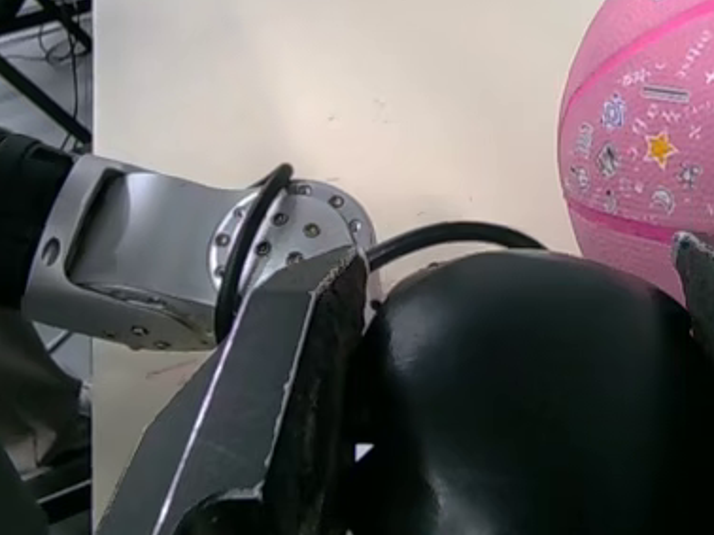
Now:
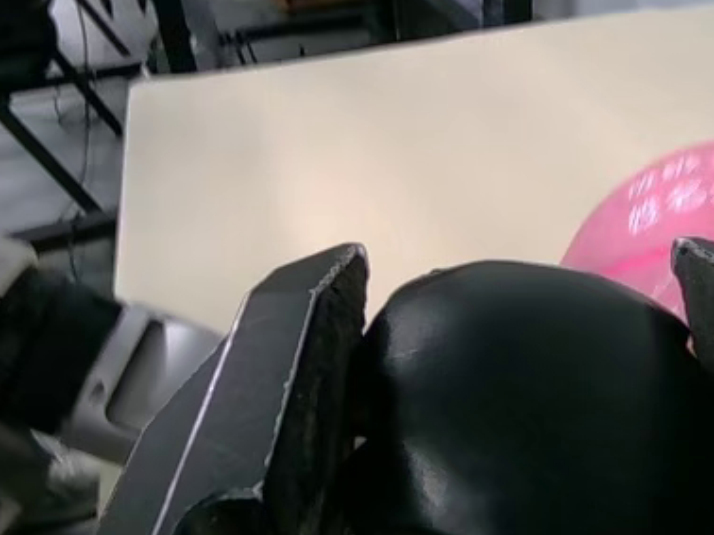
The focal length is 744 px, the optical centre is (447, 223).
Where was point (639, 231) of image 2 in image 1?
[662, 8]
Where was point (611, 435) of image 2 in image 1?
on the gripper
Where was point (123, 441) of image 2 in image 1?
[97, 308]
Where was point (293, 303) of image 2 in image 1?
on the gripper
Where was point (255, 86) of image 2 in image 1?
out of view
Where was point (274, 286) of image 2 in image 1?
on the gripper
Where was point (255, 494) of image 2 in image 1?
on the gripper
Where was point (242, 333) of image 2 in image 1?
on the gripper
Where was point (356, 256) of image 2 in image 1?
on the gripper
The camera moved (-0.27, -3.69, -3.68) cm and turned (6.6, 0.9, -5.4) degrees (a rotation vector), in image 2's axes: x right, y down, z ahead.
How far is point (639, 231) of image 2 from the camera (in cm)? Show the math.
In image 1: (662, 8)
Lens distortion: small
With the camera's turn undone = (662, 8) rotated by (-6.6, -0.9, 5.4) degrees = (659, 119)
Shift in y = 119 - 231 = -112 px
Pixels from centre = 119 - 223 = -104 px
Depth = (focal length * move down - pixels from centre * move ahead) / shift = (744 * (-3.69) - (-104) * (-3.68)) / (-112) = (-2745.36 - 382.72) / (-112) = -3128.08 / (-112) = 27.9 cm
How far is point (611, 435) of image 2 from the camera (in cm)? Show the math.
In image 1: it moves with the camera, so can't triangulate
Depth ~ 7.3 cm
